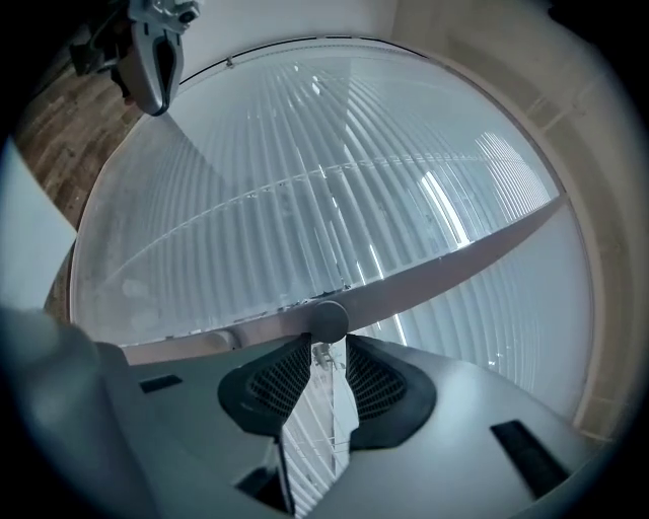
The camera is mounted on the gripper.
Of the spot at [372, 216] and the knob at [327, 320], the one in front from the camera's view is the knob at [327, 320].
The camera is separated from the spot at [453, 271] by 125 millimeters.
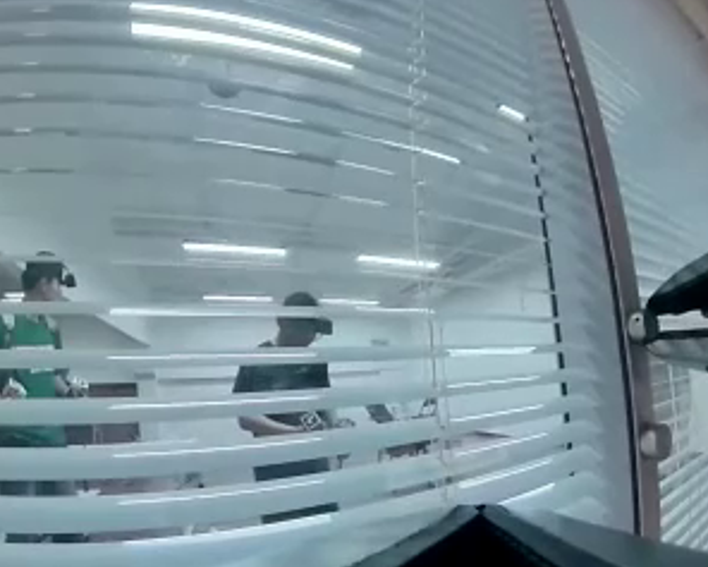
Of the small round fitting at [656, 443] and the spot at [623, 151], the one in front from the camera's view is the small round fitting at [656, 443].
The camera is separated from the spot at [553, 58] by 315 millimeters.
